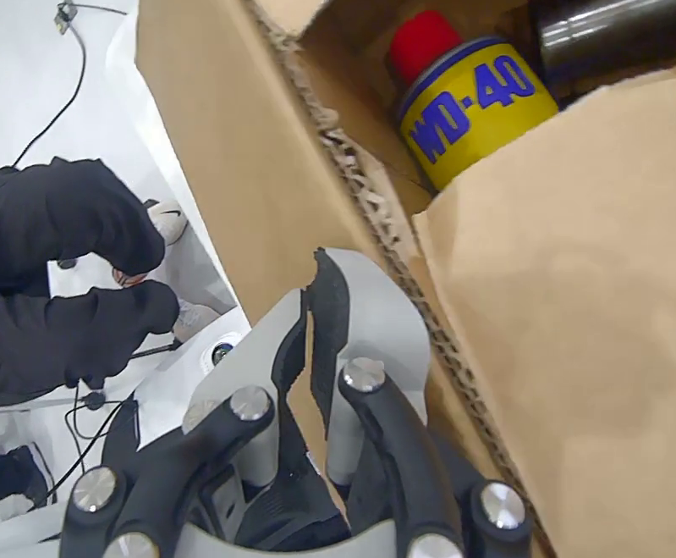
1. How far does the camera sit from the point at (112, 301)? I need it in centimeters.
66.4 cm
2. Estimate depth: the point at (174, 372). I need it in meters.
0.720 m
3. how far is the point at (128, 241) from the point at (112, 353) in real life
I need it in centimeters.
24.1 cm
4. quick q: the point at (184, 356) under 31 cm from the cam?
No
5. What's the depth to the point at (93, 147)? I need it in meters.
1.329 m
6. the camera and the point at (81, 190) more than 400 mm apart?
Yes
